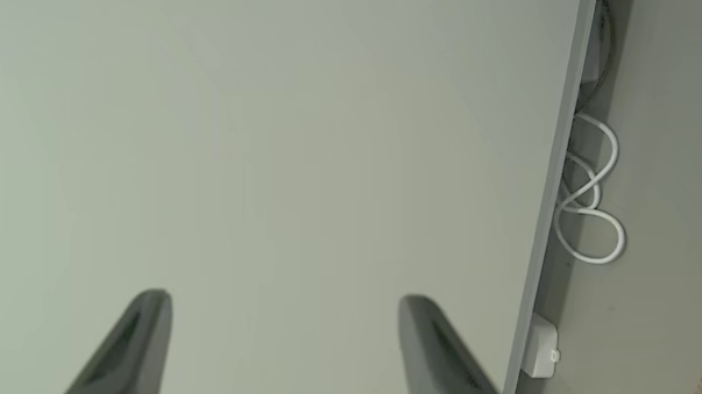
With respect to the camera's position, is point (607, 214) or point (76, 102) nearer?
point (76, 102)

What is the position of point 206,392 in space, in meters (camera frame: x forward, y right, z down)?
(0.821, -0.220, 0.296)

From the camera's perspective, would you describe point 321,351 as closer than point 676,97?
No

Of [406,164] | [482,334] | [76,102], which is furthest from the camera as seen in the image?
[482,334]

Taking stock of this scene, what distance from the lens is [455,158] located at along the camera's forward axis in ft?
2.513

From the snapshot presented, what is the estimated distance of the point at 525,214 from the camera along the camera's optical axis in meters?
0.815

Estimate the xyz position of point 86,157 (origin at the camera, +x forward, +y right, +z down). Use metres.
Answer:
(0.673, -0.321, -0.049)

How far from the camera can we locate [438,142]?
2.472 feet

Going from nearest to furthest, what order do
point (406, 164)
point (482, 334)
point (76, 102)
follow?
point (76, 102) → point (406, 164) → point (482, 334)

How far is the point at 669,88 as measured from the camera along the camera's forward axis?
27.37 inches

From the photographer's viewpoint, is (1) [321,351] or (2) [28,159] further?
(1) [321,351]

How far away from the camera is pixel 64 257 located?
70.8 cm

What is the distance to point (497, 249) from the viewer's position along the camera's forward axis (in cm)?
82.8

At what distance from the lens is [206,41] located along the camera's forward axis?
658mm

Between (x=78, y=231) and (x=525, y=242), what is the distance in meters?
0.608

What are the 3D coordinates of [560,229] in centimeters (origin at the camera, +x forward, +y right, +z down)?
(91.4, 31.9, 5.3)

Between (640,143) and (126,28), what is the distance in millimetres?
619

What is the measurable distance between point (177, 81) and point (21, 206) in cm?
25.3

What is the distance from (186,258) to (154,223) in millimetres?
64

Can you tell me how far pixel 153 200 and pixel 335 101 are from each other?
0.258 metres

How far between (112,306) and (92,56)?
1.070 ft

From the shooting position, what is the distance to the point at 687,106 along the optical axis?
67.1 cm

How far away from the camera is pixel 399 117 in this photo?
2.404ft
